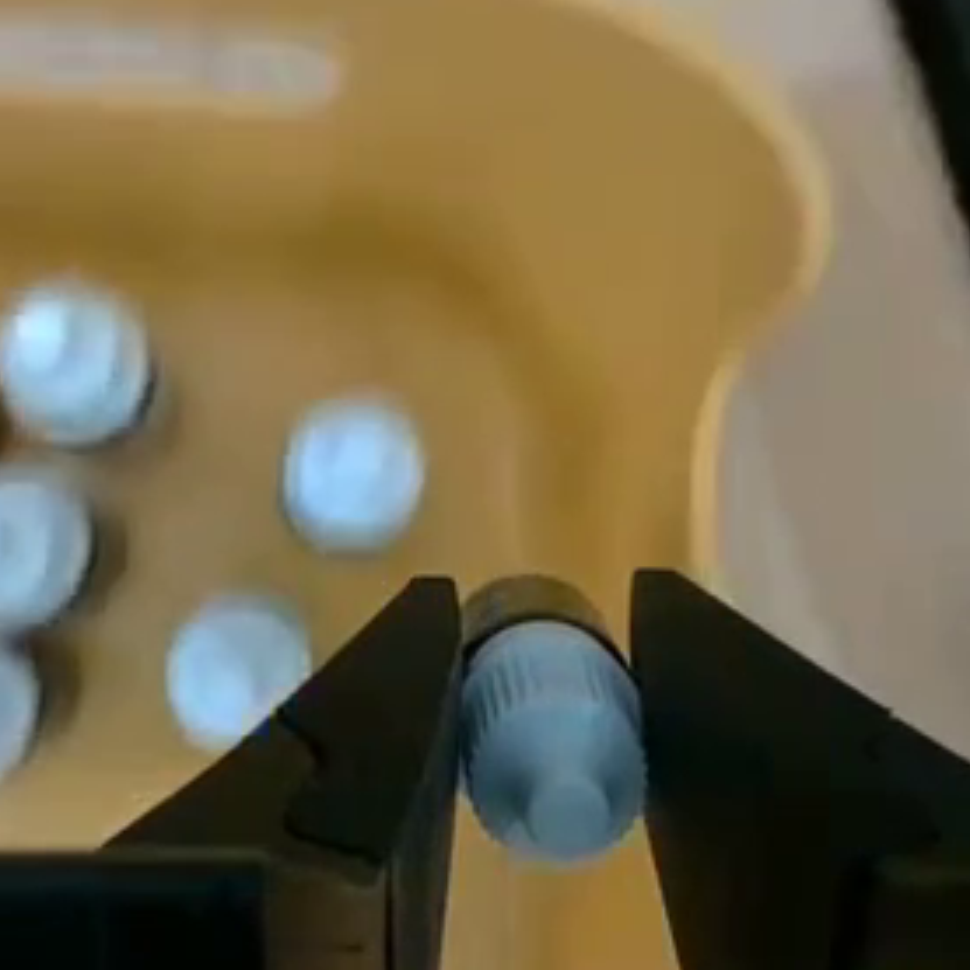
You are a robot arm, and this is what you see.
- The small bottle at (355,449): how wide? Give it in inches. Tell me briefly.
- In reality, the small bottle at (355,449) is 0.7 in wide.
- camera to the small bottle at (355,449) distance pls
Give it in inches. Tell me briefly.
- Looking through the camera, the small bottle at (355,449) is about 5.5 in away.
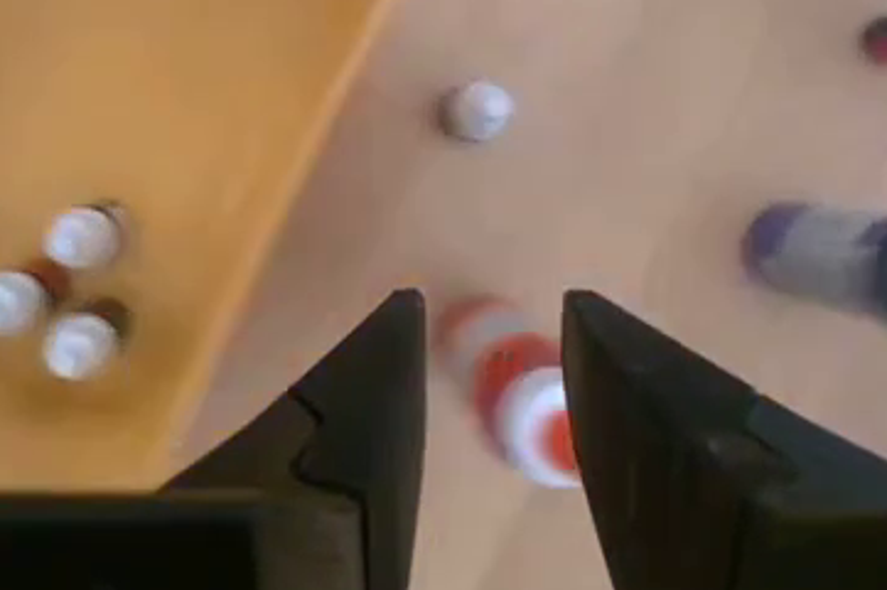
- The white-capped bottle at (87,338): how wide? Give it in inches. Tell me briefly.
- In reality, the white-capped bottle at (87,338) is 0.8 in wide.
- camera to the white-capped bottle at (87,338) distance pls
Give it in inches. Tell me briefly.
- Looking through the camera, the white-capped bottle at (87,338) is about 9.1 in away.
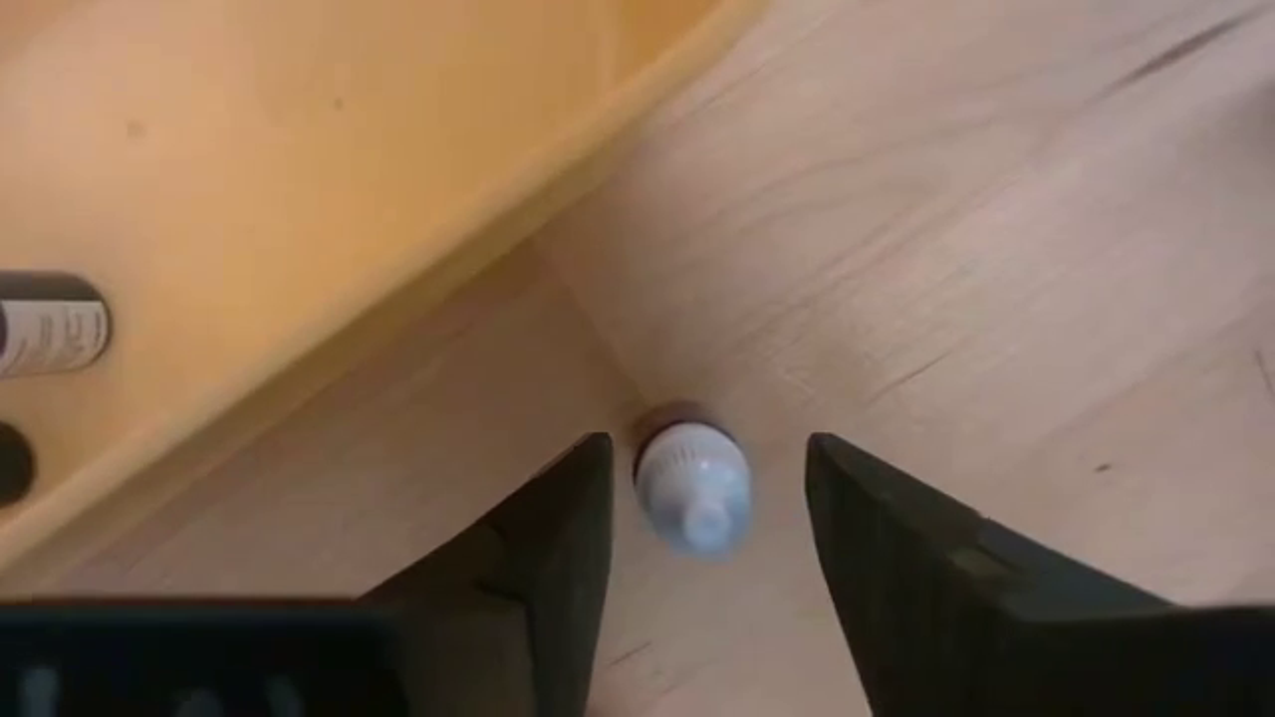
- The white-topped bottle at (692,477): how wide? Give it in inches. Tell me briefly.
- In reality, the white-topped bottle at (692,477) is 0.8 in wide.
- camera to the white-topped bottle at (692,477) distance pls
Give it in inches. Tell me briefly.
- Looking through the camera, the white-topped bottle at (692,477) is about 4.4 in away.
